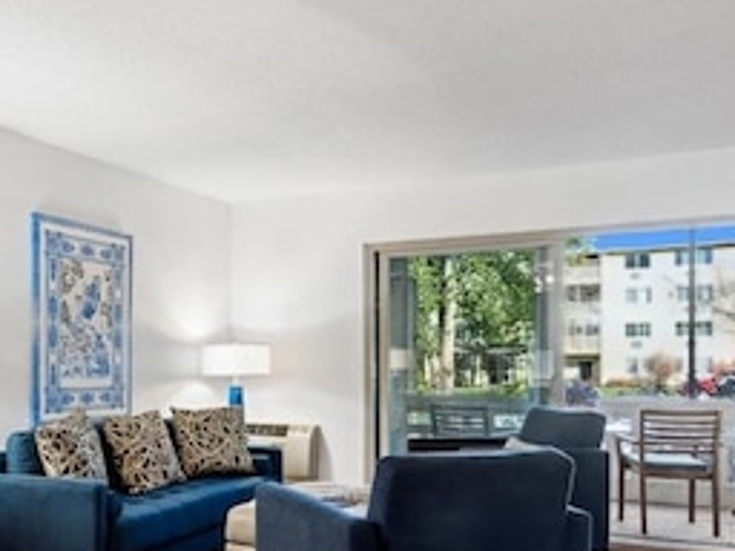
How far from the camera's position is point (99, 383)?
4.83 m

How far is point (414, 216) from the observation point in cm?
603

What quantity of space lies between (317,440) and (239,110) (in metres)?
2.68

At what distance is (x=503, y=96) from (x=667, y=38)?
78 centimetres

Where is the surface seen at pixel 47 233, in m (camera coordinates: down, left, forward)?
(-0.24, 1.82, 4.51)

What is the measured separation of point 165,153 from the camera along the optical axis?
4936 millimetres

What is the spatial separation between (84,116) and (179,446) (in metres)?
1.97

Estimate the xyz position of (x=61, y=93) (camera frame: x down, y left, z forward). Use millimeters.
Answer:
(-837, 1422, 3762)

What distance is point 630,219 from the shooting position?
5537mm

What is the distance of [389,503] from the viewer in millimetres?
2335

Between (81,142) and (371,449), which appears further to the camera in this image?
(371,449)

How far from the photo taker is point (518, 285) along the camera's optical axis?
5826 millimetres

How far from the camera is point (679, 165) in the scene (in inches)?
217

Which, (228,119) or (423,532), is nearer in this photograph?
(423,532)

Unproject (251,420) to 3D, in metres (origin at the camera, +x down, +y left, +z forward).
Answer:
(1.10, 0.90, 6.16)

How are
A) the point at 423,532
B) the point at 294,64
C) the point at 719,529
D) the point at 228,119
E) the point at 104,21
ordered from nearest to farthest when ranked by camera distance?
the point at 423,532, the point at 104,21, the point at 294,64, the point at 228,119, the point at 719,529

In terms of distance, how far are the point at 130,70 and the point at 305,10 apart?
90cm

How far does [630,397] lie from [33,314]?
3.70m

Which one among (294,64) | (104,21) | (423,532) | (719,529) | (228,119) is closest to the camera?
(423,532)

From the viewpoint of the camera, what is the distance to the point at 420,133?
4.77m

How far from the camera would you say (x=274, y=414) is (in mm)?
6176

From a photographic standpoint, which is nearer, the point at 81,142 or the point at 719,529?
the point at 81,142

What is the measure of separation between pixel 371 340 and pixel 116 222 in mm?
2024
